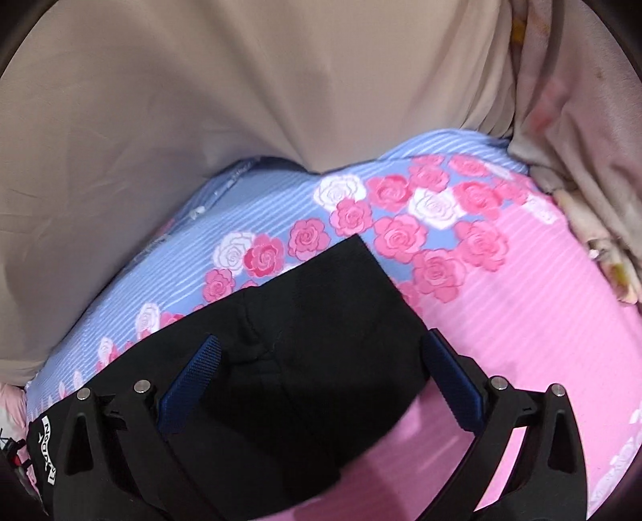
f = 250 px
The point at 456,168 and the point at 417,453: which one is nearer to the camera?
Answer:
The point at 417,453.
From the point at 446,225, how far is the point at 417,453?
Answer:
0.151 metres.
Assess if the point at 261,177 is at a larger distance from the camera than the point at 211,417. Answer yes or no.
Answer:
Yes.
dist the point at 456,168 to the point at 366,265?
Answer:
0.131 metres.
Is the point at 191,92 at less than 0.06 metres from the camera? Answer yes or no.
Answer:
No.
